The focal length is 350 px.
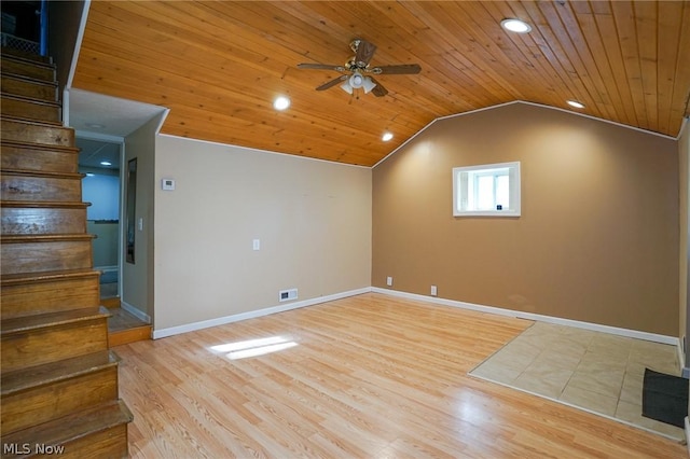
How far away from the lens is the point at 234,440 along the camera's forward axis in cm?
211

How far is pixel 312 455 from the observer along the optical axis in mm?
1979

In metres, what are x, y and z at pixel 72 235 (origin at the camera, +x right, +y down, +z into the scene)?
(-1.84, 0.04, 2.35)

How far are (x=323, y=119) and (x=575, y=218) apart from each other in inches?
135

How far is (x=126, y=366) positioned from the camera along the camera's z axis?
3143 mm

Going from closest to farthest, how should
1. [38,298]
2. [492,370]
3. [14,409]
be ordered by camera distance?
[14,409], [38,298], [492,370]

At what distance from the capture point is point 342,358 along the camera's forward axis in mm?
3383

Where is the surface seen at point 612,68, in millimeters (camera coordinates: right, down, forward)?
(1823, -1097, 2371)

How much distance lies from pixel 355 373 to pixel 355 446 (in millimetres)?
987

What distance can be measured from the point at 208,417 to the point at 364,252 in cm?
432

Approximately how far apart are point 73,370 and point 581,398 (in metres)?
3.36

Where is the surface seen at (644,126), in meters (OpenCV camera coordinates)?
(3.25, -1.12, 3.79)

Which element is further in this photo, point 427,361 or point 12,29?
point 12,29

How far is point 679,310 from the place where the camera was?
3.61 metres

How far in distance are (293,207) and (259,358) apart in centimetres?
244

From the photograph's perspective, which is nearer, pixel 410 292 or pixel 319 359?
pixel 319 359

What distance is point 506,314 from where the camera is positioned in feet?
16.0

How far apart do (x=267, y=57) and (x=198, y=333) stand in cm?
309

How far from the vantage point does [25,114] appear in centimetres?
304

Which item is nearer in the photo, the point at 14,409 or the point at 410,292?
the point at 14,409

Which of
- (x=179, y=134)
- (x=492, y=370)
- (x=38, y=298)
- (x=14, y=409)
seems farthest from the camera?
(x=179, y=134)

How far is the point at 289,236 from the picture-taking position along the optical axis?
517 centimetres

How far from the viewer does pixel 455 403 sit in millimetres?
2547
